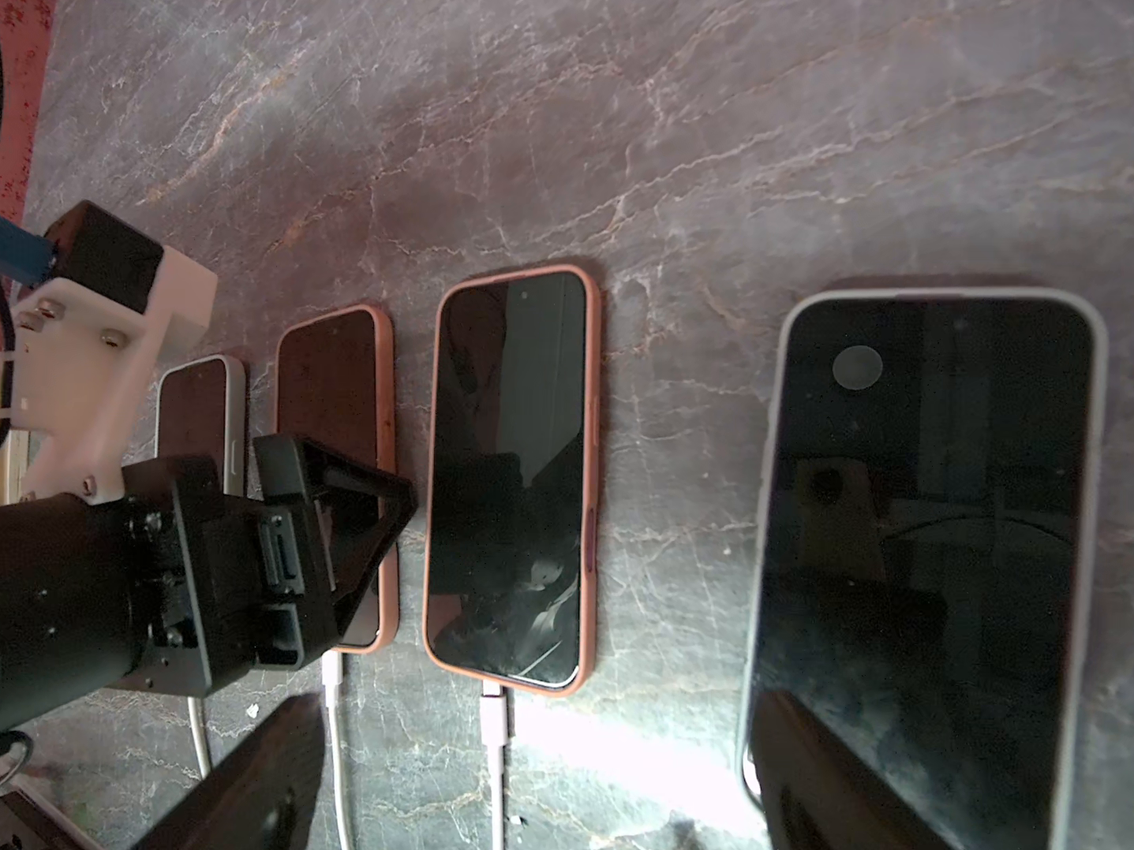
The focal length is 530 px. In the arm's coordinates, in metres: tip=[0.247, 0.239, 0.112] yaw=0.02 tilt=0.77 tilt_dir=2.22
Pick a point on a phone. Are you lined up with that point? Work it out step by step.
Phone: at (510, 560)
Where the gripper would land if lowered vertically: (680, 621)
Gap right in the image ≈ -0.064 m
Gap up in the image ≈ 0.017 m
Image right, in the arm's axes = (cos(yaw), sin(yaw)) = (cos(0.02), sin(0.02)) = (1.000, 0.020)
Image up, in the arm's axes = (-sin(yaw), cos(yaw)) = (-0.020, 1.000)
Move = gap right * image right + gap up * image up = -0.064 * (1.000, 0.020) + 0.017 * (-0.020, 1.000) = (-0.064, 0.016) m
New position = tip + move = (0.247, 0.239) + (-0.064, 0.016) = (0.183, 0.255) m
Length of the move = sqrt((-0.064)^2 + 0.016^2) = 0.066 m
Lined up (within 0.02 m)? 0.066 >= 0.02, so no
